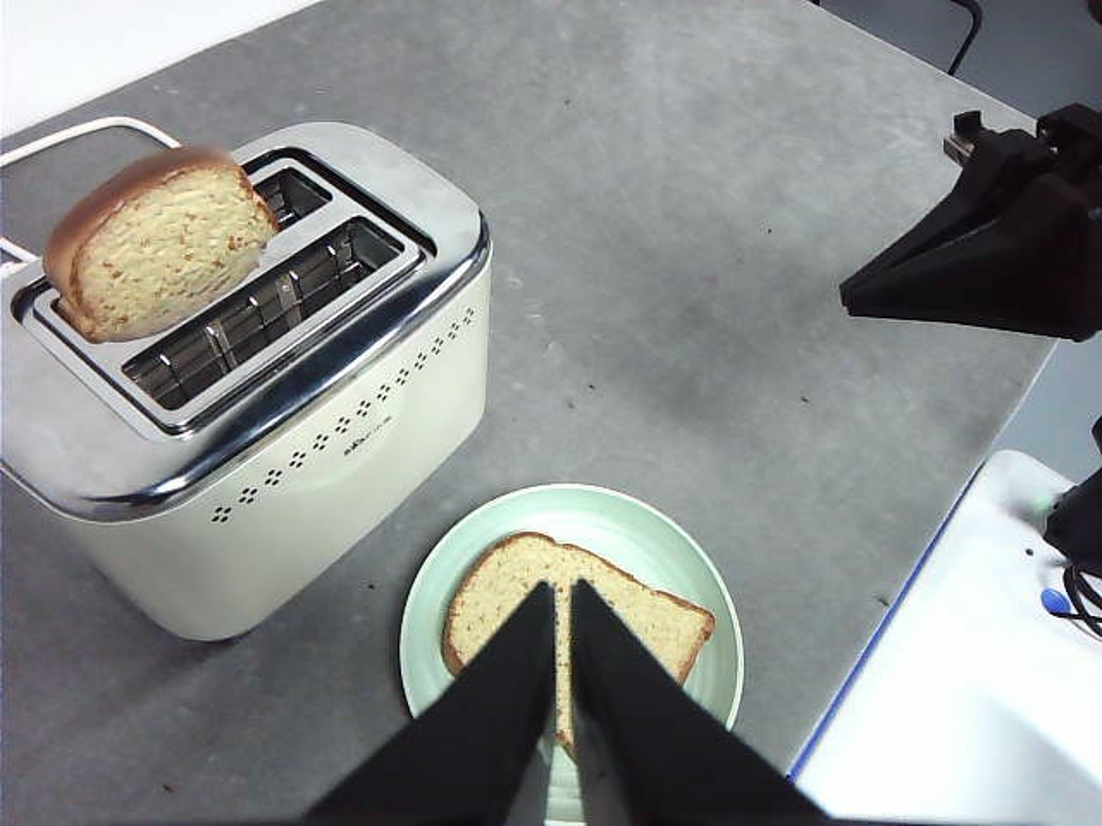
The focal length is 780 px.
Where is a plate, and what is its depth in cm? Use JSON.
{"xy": [610, 523], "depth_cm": 52.9}
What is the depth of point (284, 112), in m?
0.741
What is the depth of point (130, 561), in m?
0.354
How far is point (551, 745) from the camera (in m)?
0.113
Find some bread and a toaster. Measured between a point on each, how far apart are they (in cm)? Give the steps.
Bread: pixel (178, 228), depth ≈ 36.8 cm
Toaster: pixel (216, 455), depth ≈ 32.8 cm
Offset in the image plane ≈ 11.0 cm
Depth offset = 36.8 − 32.8 = 4.0 cm
Total distance = √(offset in the image plane² + depth offset²) = √(11.0² + 4.0²) = 11.7 cm
